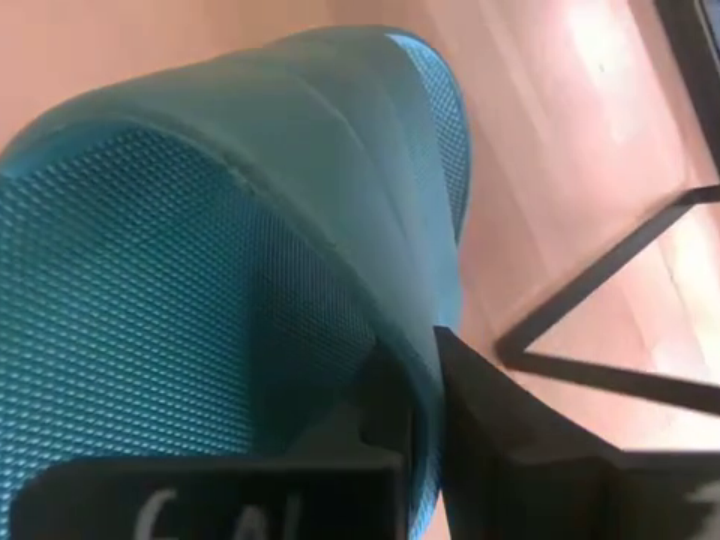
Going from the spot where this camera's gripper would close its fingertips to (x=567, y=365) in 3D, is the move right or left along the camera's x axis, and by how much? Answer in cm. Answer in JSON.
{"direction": "right", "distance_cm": 8.3}

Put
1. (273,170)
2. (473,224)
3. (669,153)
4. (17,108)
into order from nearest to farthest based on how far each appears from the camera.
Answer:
(273,170), (17,108), (473,224), (669,153)

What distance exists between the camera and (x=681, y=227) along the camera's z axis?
30.5cm

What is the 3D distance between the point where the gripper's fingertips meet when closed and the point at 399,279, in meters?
0.026

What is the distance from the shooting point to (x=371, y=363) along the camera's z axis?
8.2cm

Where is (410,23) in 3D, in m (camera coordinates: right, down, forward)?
(0.022, -0.108, 0.211)

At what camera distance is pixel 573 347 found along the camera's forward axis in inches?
9.61

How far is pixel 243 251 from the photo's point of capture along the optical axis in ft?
0.390

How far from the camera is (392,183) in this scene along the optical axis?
10.6 cm

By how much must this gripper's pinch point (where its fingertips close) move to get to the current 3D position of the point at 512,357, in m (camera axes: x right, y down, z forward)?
(0.056, 0.023, 0.116)

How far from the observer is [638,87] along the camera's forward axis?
29.4cm

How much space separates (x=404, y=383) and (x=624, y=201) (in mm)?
258

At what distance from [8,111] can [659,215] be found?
1.060 feet

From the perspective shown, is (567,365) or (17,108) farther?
(567,365)

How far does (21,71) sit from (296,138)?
4.14 inches

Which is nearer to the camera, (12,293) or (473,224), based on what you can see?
(12,293)

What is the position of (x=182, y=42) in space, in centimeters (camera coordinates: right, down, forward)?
(-5.9, -7.5, 16.3)

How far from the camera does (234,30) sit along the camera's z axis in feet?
0.564

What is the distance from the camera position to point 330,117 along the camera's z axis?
0.098 m

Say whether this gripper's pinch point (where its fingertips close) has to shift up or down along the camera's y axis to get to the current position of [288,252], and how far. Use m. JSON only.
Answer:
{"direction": "up", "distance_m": 0.022}

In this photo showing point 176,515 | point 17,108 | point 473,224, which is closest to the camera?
point 176,515

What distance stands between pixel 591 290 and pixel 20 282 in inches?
9.73

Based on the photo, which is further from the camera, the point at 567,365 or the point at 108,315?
the point at 567,365

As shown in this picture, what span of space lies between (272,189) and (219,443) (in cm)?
7.2

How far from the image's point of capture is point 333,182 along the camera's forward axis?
0.288 feet

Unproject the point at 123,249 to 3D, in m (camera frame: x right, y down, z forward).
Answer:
(-0.051, -0.004, 0.107)

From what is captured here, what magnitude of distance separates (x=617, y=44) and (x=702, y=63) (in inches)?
3.00
